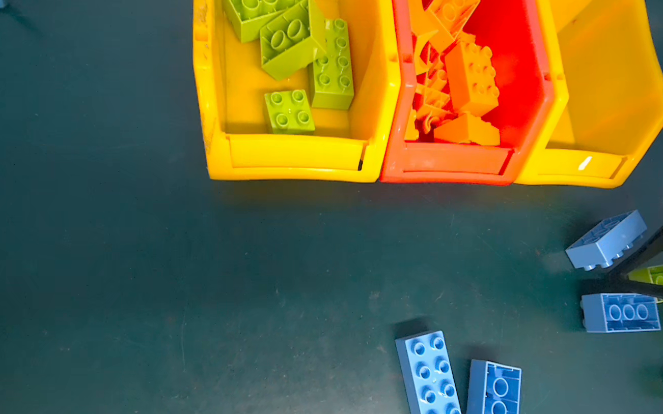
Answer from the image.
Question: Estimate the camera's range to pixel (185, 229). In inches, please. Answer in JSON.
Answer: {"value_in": 9.6}

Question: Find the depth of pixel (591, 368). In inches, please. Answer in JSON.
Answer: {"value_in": 11.3}

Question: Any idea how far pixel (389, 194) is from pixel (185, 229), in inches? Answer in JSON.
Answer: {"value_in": 6.3}

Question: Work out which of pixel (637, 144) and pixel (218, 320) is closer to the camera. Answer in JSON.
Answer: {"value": "pixel (218, 320)"}

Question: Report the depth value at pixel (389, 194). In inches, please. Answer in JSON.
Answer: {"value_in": 11.3}

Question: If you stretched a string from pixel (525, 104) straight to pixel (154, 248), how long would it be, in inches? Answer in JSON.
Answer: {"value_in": 11.2}

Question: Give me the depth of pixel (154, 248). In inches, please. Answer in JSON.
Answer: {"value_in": 9.3}

